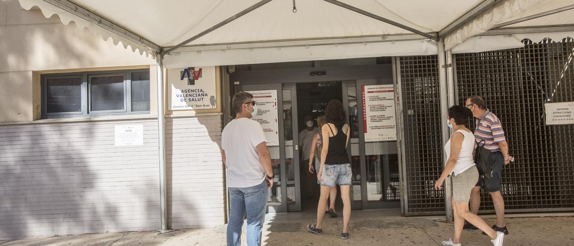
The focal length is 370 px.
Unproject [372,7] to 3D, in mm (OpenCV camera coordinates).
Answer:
(946, -1267, 4070)

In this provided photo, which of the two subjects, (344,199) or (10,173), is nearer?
(344,199)

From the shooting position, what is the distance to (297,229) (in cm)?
496

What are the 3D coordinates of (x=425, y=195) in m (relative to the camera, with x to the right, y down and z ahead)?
(2.02, 1.06, 5.40)

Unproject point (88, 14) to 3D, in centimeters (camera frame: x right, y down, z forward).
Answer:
(-194, -106, 361)

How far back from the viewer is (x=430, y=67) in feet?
17.7

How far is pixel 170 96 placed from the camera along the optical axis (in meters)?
5.35

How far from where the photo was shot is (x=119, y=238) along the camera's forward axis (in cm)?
504

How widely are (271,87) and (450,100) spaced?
2.58 metres

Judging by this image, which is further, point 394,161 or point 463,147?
point 394,161

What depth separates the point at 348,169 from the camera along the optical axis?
444cm

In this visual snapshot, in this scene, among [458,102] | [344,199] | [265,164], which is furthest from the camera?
[458,102]

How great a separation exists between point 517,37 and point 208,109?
4190 mm

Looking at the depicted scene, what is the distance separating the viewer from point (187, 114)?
532 centimetres

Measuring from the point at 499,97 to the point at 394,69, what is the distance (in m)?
1.53

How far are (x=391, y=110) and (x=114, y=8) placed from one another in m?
4.00

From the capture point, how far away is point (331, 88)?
630cm

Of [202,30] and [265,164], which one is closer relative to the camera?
[265,164]

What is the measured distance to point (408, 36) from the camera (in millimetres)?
4824

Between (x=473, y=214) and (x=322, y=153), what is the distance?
5.54 ft

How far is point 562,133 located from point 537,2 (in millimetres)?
2981

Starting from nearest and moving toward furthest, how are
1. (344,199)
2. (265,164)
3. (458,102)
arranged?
(265,164)
(344,199)
(458,102)

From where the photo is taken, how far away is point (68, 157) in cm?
536
